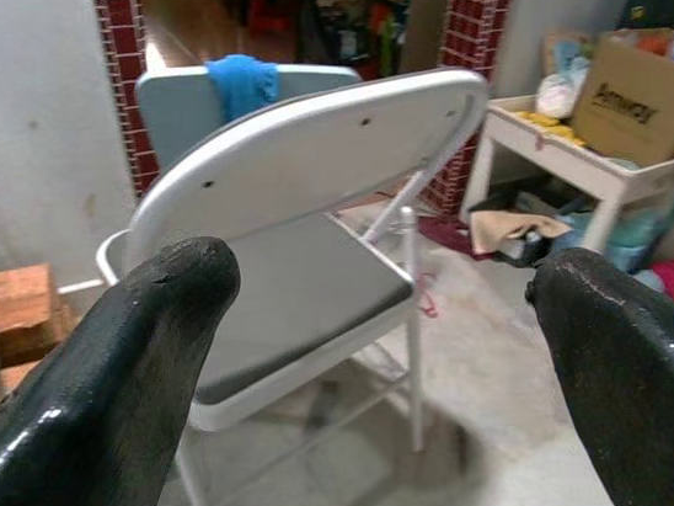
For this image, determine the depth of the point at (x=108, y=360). Somewhere near 0.061 meters.
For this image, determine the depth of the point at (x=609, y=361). Somewhere near 0.075 meters.
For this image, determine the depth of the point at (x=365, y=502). Somewhere near 0.857 meters.
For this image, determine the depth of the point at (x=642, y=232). Somewhere near 1.188 meters.
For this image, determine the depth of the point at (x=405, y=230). Somewhere near 0.762 meters.
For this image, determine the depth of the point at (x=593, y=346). Somewhere near 0.080 meters.
